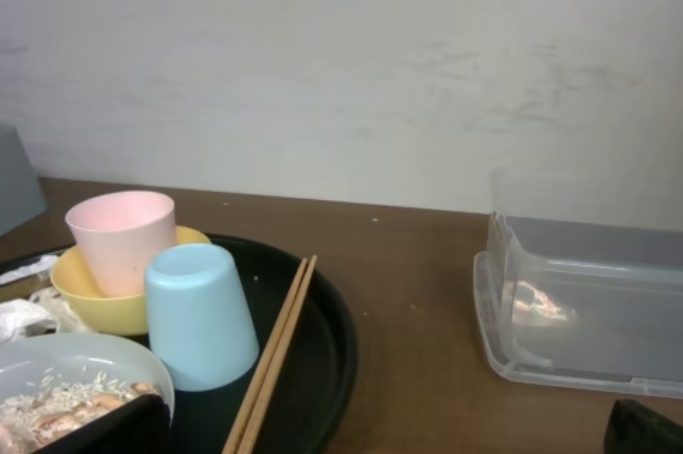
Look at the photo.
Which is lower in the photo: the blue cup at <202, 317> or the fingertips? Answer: The fingertips
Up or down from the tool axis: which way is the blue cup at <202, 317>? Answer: Down
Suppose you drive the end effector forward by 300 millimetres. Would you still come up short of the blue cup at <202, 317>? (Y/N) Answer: N
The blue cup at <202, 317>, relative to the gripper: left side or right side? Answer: Left
